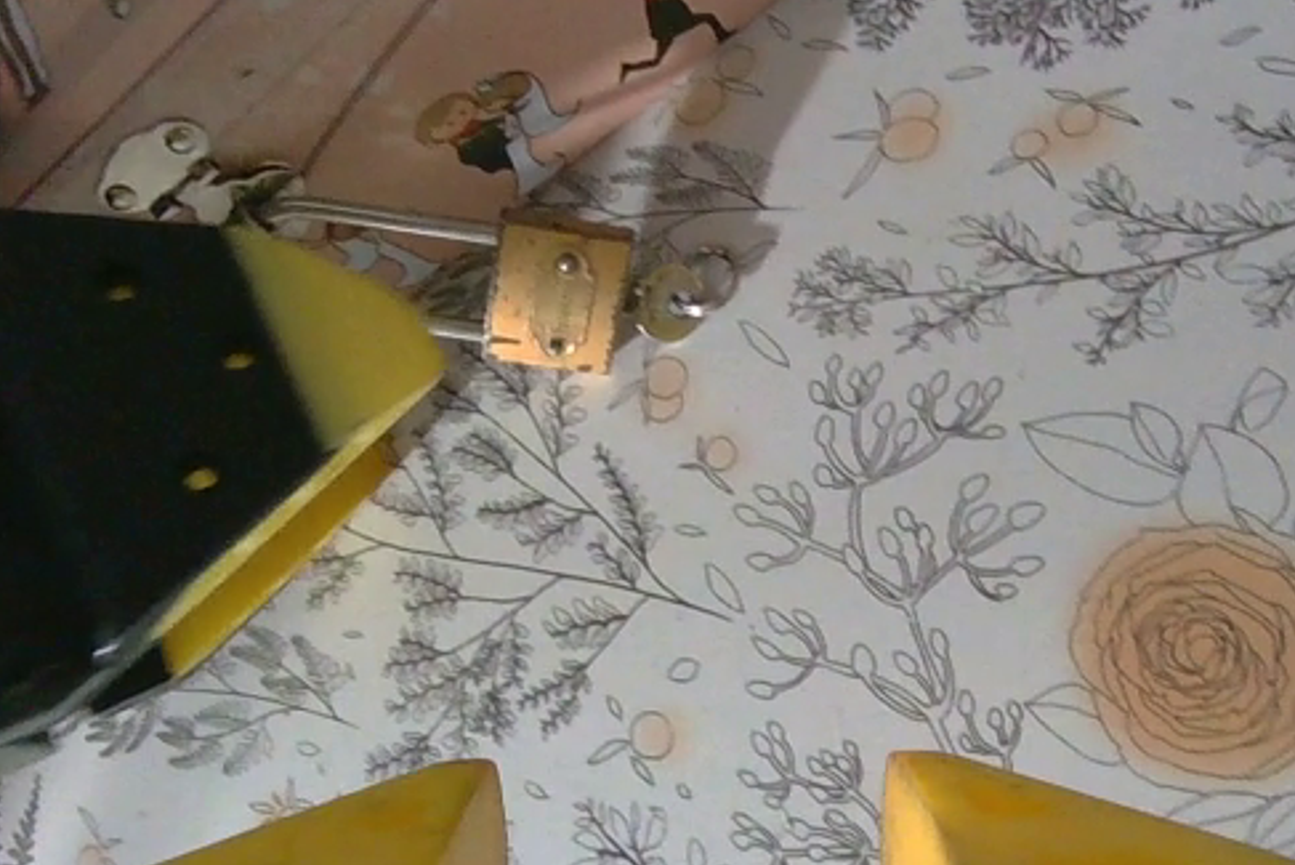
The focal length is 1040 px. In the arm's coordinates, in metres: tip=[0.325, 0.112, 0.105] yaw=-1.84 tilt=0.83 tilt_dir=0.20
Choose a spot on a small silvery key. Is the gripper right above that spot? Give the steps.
Small silvery key: at (679, 294)
Spot straight below the gripper: (935, 757)
Error right in the image ≈ -0.044 m
Error up in the image ≈ 0.091 m
Image right, in the arm's axes = (cos(yaw), sin(yaw)) = (cos(-1.84), sin(-1.84)) = (-0.266, -0.964)
Image up, in the arm's axes = (-sin(yaw), cos(yaw)) = (0.964, -0.266)
Move = error right × image right + error up × image up = -0.044 × (-0.266, -0.964) + 0.091 × (0.964, -0.266) = (0.099, 0.018) m
Goal = tip + move = (0.325, 0.112) + (0.099, 0.018) = (0.424, 0.130) m
Distance to move = √(0.099² + 0.018²) = 0.101 m
Lined up (within 0.02 m)? 0.101 ≥ 0.02, so no
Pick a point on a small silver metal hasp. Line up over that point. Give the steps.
Small silver metal hasp: at (163, 166)
Spot straight below the gripper: (935, 757)
Error right in the image ≈ -0.110 m
Error up in the image ≈ 0.102 m
Image right, in the arm's axes = (cos(yaw), sin(yaw)) = (cos(-1.84), sin(-1.84)) = (-0.266, -0.964)
Image up, in the arm's axes = (-sin(yaw), cos(yaw)) = (0.964, -0.266)
Move = error right × image right + error up × image up = -0.110 × (-0.266, -0.964) + 0.102 × (0.964, -0.266) = (0.128, 0.079) m
Goal = tip + move = (0.325, 0.112) + (0.128, 0.079) = (0.453, 0.191) m
Distance to move = √(0.128² + 0.079²) = 0.150 m
Lined up before moving (within 0.02 m)? 0.150 ≥ 0.02, so no
